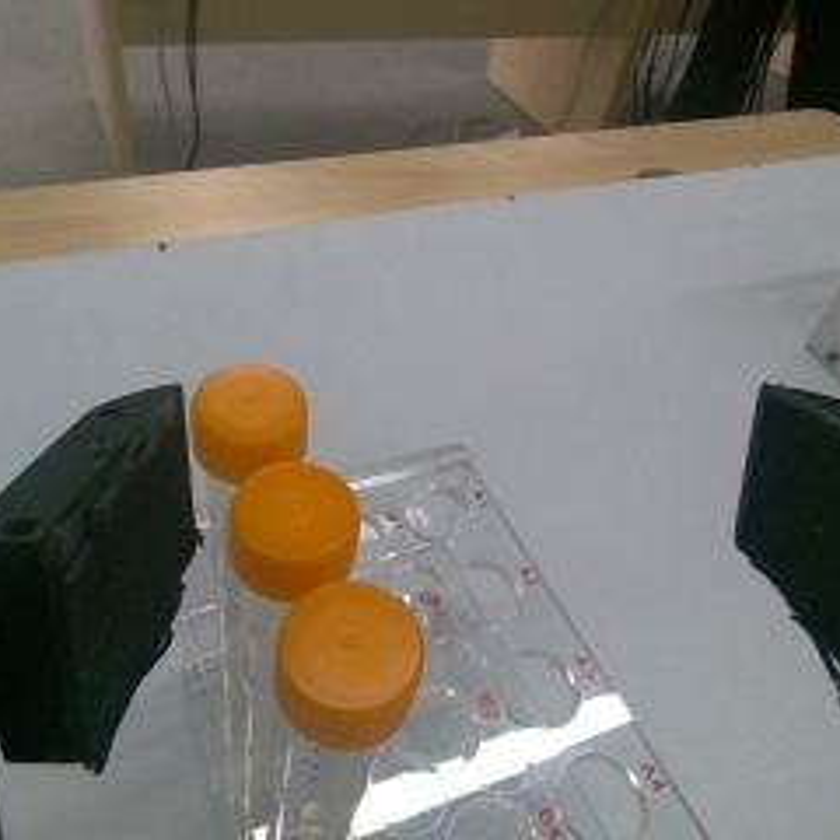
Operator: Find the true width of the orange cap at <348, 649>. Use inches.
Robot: 0.8
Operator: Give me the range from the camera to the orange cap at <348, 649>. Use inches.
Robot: 4.1
